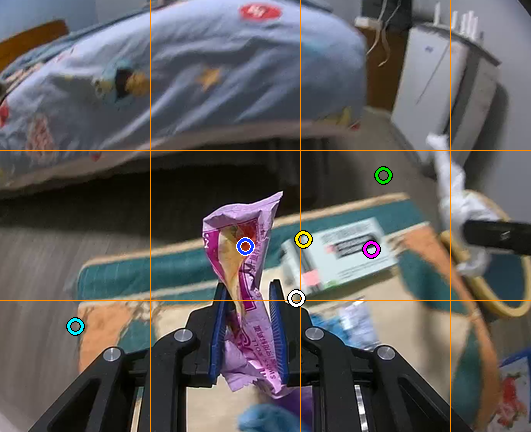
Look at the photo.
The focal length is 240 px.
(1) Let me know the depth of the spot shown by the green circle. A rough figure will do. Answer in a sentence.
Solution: The distance between the camera and the spot shown by the green circle comes out to 78 centimeters.
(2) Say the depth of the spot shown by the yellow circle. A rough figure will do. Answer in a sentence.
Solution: The spot shown by the yellow circle is at a depth of 28 centimeters.
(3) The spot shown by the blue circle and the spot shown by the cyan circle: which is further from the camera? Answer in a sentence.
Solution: Given the spot shown by the blue circle and the spot shown by the cyan circle, the farther one from the lens is the spot shown by the cyan circle.
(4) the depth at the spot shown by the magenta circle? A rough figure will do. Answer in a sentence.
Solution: The spot shown by the magenta circle has a depth from the camera of 27 centimeters.
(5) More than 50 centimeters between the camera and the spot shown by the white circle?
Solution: No.
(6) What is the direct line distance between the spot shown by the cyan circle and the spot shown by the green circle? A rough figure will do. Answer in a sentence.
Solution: Between the spot shown by the cyan circle and the spot shown by the green circle, the distance is 106 centimeters.
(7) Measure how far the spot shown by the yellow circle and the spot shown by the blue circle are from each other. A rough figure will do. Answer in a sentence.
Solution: The estimated distance from the spot shown by the blue circle to the spot shown by the yellow circle is 17 centimeters.
